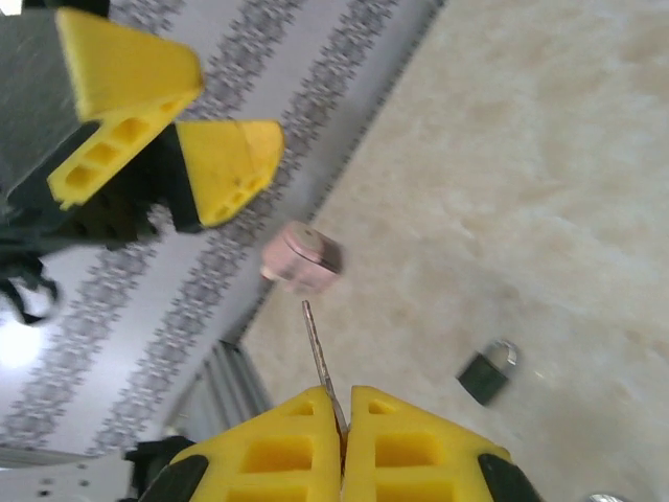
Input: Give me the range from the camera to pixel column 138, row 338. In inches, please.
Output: 26.3 inches.
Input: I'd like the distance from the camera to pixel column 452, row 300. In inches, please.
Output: 15.2 inches.
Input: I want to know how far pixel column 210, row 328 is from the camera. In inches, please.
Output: 28.4 inches.
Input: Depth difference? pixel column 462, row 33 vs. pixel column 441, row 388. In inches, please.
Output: 8.2 inches.
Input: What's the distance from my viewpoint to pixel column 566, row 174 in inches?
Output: 13.8 inches.
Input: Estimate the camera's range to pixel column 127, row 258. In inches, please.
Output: 24.5 inches.
